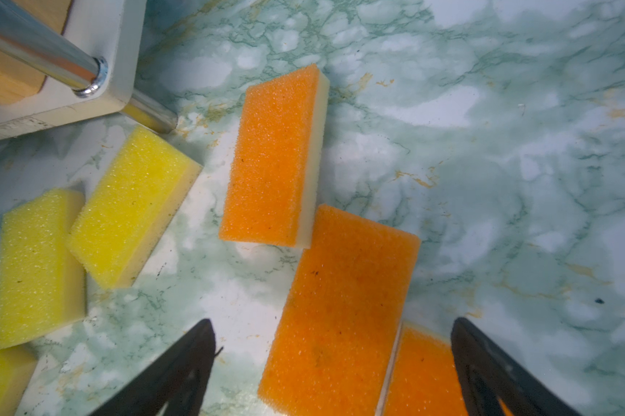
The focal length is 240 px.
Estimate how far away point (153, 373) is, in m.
0.068
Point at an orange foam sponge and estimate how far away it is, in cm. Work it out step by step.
Pixel: (323, 375)
Edge pixels: (286, 303), (394, 337)
Apparent size = √((394 - 286)² + (337 - 303)²) = 113 px
Physical size ≈ 6.6 cm
Distance from the camera = focal length · physical size / apparent size = 240 · 6.6 / 113 = 14.0 cm
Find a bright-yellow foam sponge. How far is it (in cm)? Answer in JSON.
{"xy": [125, 215], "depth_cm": 19.8}
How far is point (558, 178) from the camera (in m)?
0.150
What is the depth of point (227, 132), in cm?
21.9
